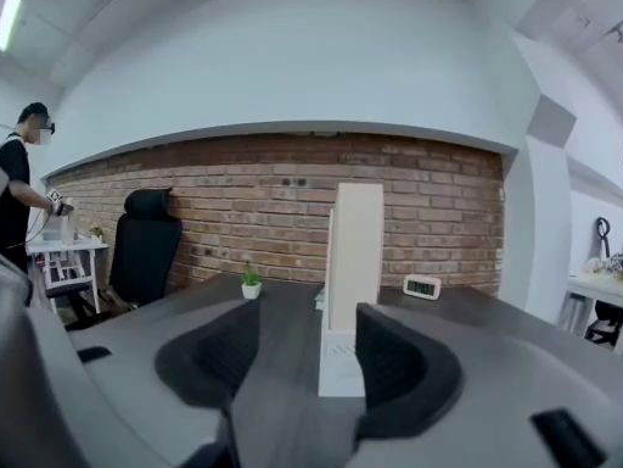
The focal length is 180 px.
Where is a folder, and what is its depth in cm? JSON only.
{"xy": [354, 246], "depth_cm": 21.7}
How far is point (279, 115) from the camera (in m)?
0.691
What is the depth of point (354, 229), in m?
0.218
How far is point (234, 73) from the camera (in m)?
0.731
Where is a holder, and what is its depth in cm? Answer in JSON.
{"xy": [344, 361], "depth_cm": 20.9}
